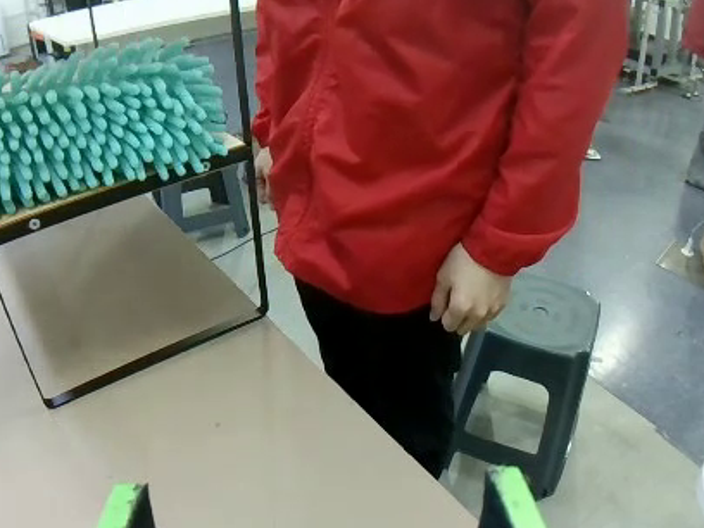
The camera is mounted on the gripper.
Operator: nearer the camera? point (311, 506) or point (332, 159)
Robot: Point (311, 506)
Operator: Of point (183, 506) and point (575, 144), which has the smaller depth?
Robot: Point (183, 506)
Operator: What's the range from the camera to the shelf at (111, 194)?
Robot: 40.2 cm
Operator: depth from camera for point (596, 257)
Robot: 221.7 cm
